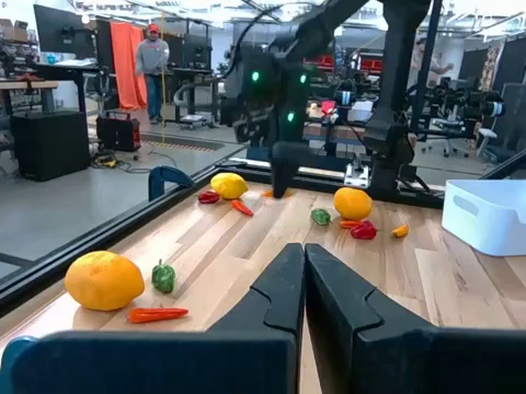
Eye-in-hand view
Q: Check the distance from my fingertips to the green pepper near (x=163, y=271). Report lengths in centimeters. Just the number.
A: 32.3
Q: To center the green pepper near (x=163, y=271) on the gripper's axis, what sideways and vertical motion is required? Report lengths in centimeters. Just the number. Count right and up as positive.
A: -13.4, -15.6
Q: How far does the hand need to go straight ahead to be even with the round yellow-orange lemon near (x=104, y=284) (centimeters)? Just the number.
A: 19.4
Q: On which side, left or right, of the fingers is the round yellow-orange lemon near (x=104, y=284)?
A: left
